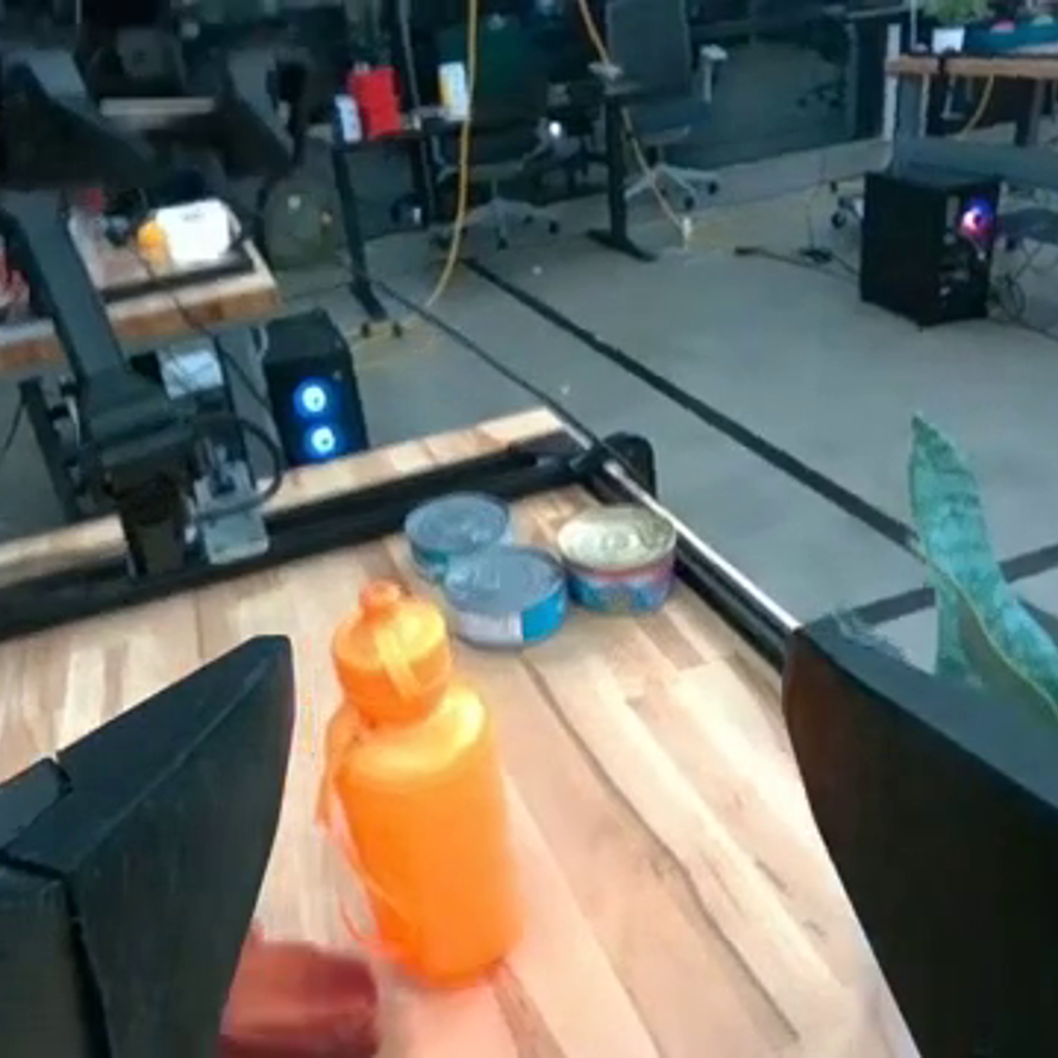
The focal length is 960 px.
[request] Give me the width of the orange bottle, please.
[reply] About 7.6 cm
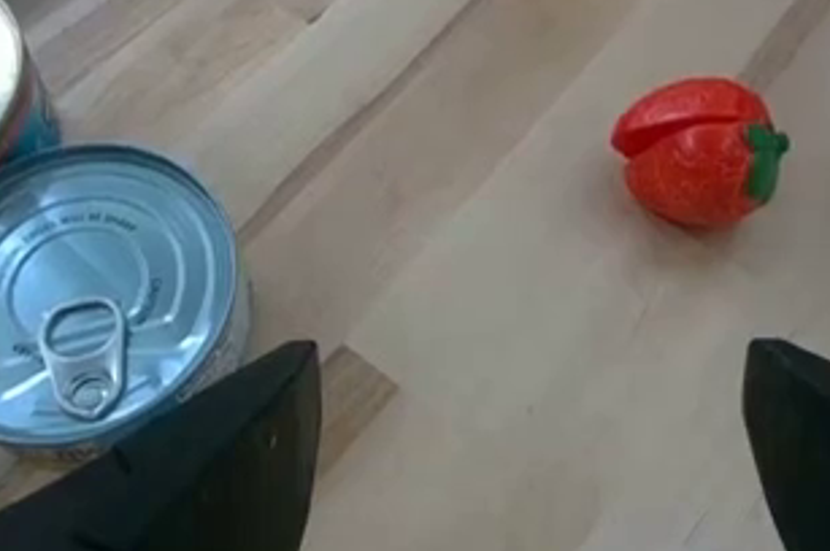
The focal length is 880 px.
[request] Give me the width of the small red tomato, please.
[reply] About 4.5 cm
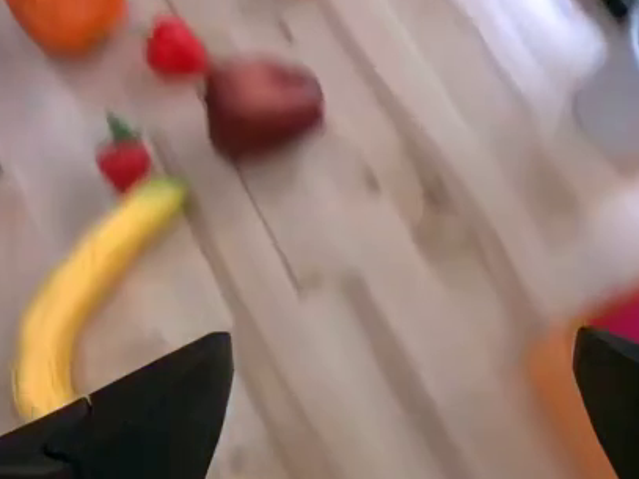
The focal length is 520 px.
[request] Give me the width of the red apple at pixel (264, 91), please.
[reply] About 7.3 cm
